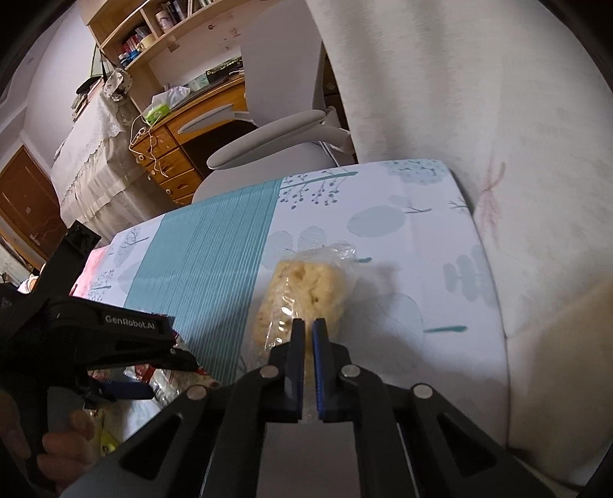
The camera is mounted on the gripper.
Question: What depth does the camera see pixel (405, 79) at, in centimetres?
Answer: 16.9

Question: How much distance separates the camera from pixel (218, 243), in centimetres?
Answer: 25.7

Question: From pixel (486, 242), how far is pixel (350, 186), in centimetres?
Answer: 15.0

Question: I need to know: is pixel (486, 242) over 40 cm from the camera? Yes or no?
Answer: No

